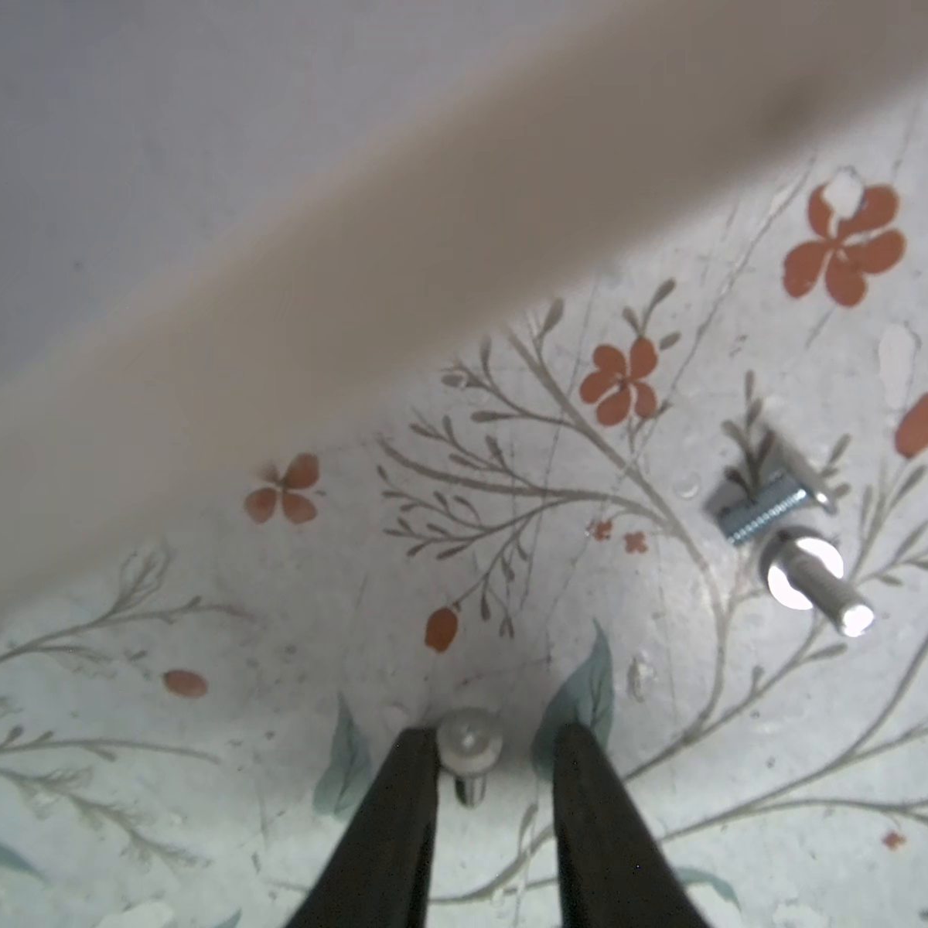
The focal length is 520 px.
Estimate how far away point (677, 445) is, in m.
0.083
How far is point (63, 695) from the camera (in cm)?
9.8
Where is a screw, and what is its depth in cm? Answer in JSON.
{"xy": [805, 571], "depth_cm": 8.6}
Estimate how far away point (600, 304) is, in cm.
7.9
